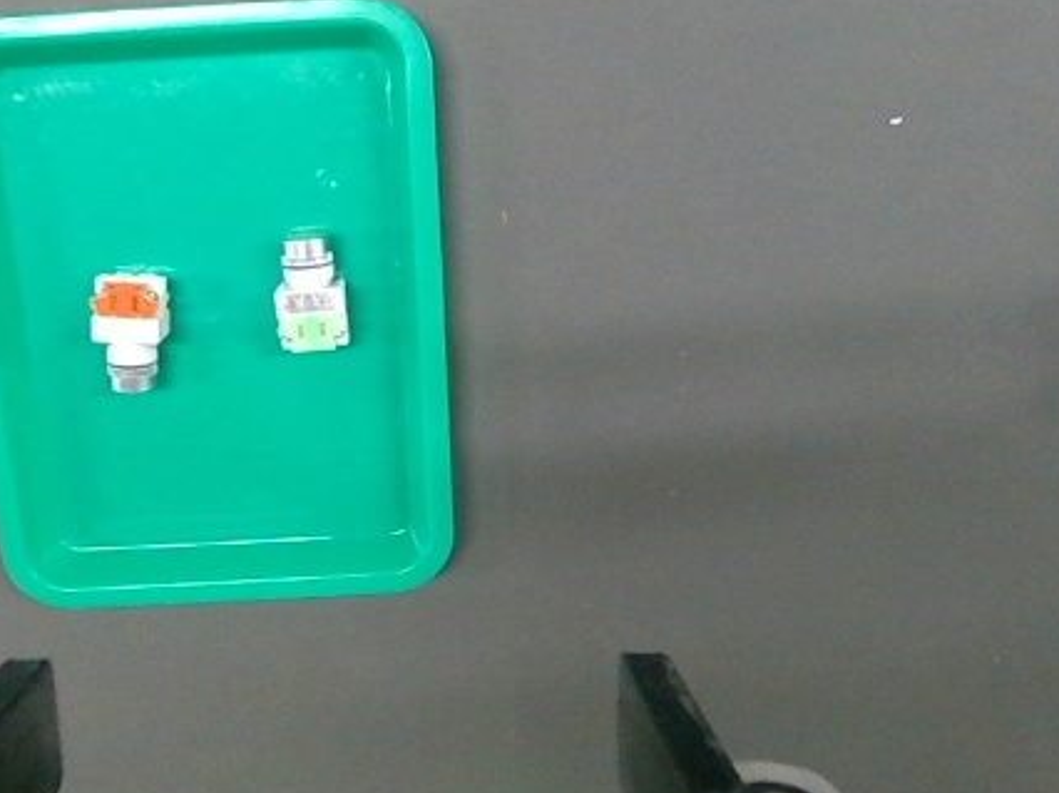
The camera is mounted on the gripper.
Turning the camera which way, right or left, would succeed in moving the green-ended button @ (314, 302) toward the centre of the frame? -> Left.
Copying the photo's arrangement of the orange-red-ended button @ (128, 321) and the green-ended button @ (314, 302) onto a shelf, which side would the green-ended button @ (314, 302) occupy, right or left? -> Right.
